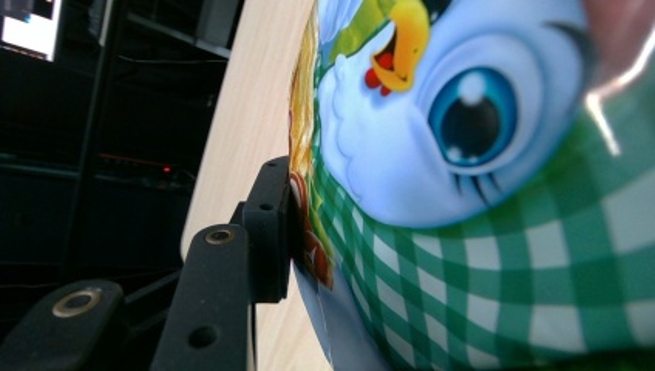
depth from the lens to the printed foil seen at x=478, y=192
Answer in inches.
2.0
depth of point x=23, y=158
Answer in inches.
61.6
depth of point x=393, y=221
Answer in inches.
2.5
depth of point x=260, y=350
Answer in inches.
12.7
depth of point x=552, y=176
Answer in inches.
1.7
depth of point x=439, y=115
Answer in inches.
2.1
